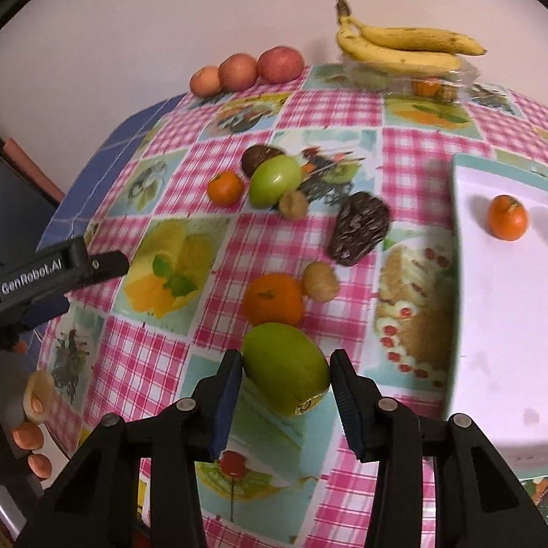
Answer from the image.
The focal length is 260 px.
Is the dark round fruit at [257, 158] positioned on the right or on the left of the dark wrinkled fruit at [359, 228], as seen in the image? Answer: left
In the photo, compared with the dark round fruit at [257, 158], is the green fruit at [286, 368] down or up? Answer: down
In terms of distance from the camera, is the dark round fruit at [257, 158] closer or farther than the green fruit at [286, 368]? Answer: farther
hey, quick one: if someone slid the green fruit at [286, 368] over to the small brown fruit at [319, 281], would it be getting closer to the camera or farther from it? Answer: farther
In camera-relative terms, what left/right, up/down and forward/back movement carries the green fruit at [286, 368] to the position of the dark wrinkled fruit at [359, 228]? (Unit: cm) Roughly is fine. Use signs: + is right and down and forward. Answer: +5, -8, +6
Is the small brown fruit at [319, 281] less than 5 centimeters in width? Answer: Yep
